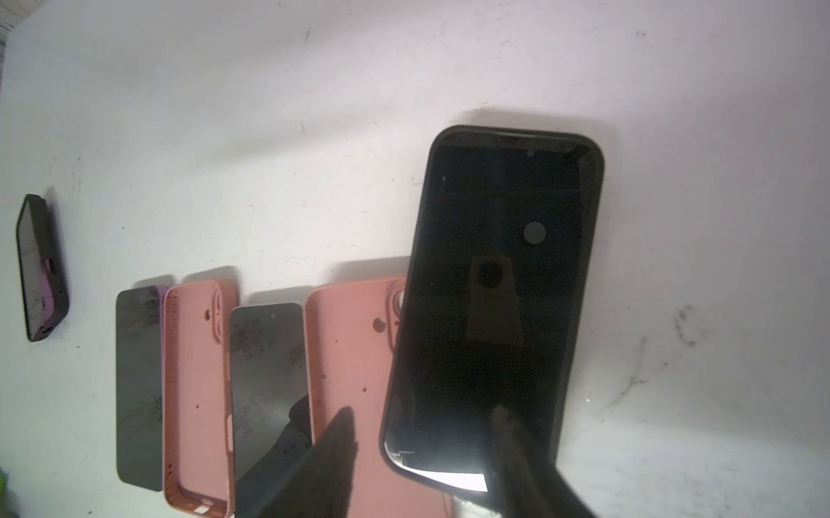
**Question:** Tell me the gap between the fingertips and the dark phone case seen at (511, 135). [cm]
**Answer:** around 11.9 cm

